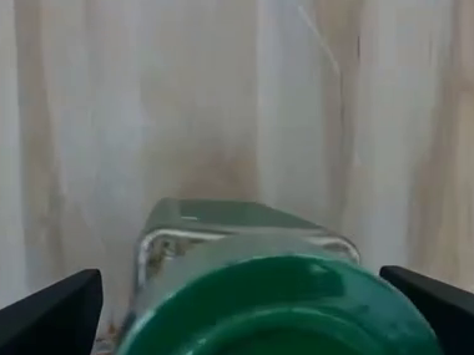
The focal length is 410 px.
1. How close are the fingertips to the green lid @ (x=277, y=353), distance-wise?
5.5 cm
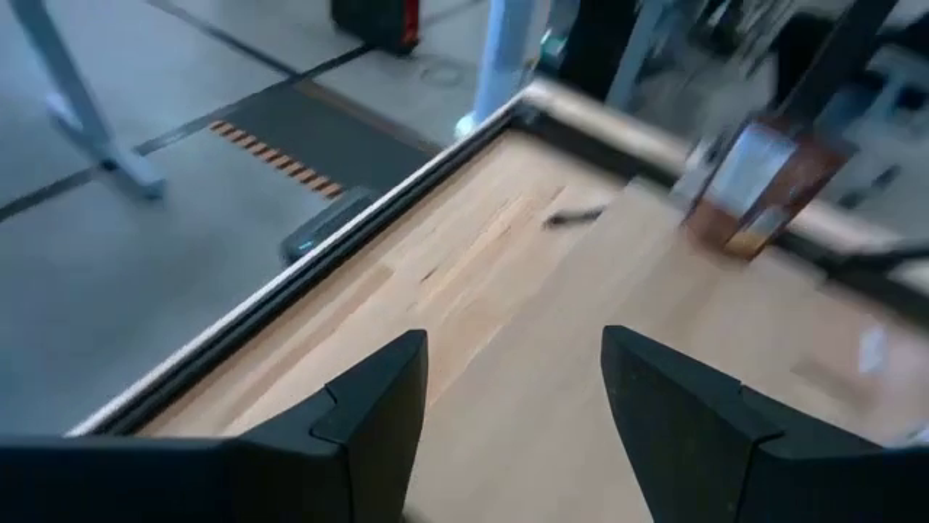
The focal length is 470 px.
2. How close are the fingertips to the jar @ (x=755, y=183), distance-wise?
37.4 cm
